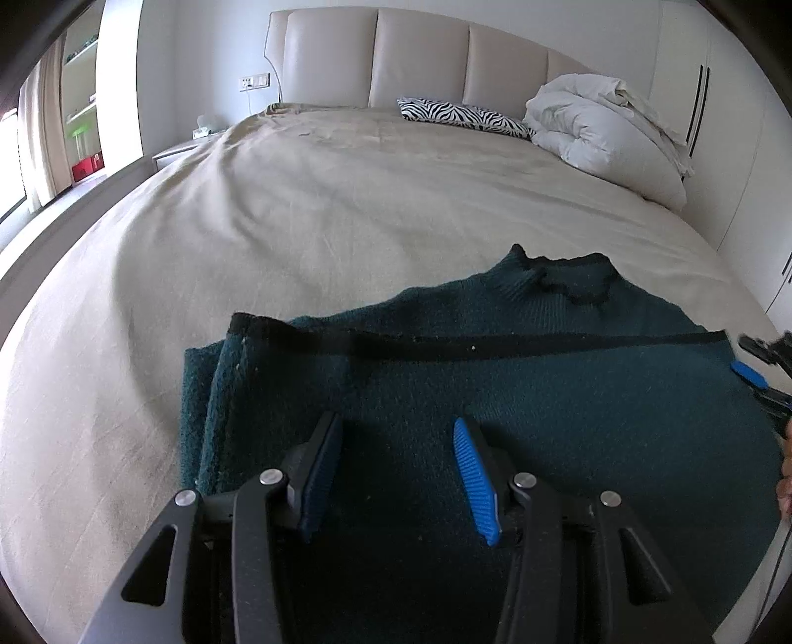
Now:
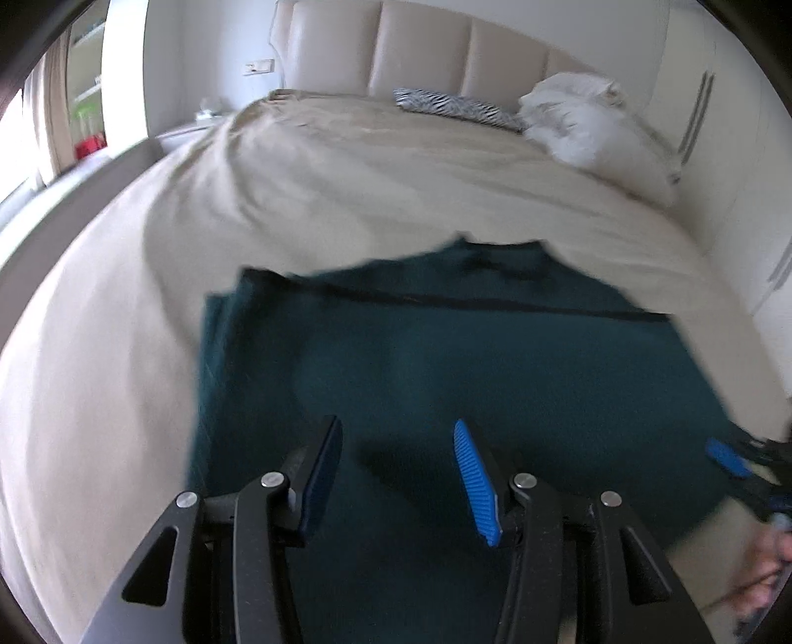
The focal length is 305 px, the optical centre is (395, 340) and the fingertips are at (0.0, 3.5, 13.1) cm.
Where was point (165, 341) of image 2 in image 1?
[132, 404]
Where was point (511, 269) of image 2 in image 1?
[575, 290]
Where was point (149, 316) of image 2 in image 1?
[113, 368]
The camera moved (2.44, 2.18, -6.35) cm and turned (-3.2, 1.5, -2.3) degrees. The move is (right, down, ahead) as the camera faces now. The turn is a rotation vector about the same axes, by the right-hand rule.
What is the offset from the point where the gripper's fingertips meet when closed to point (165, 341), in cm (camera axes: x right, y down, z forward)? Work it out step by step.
Same point in image 1: (132, 404)
Lens distortion: too large to triangulate
Depth ≈ 16.9 cm
Right of the camera ≈ -16.2 cm
Down from the camera ≈ 0.1 cm
Offset = (right, down, depth) - fingertips = (-16.2, 0.1, 16.9) - (0.0, 3.5, 13.1) = (-16.2, -3.4, 3.8) cm
Between the fingers? no
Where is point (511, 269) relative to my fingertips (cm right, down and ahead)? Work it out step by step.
Same point in image 1: (575, 290)
Lens distortion: too large to triangulate
Depth ≈ 27.0 cm
Right of the camera ≈ 11.0 cm
Down from the camera ≈ -6.7 cm
Offset = (right, down, depth) - fingertips = (11.0, -6.7, 27.0) - (0.0, 3.5, 13.1) = (11.0, -10.2, 13.9) cm
Between the fingers? no
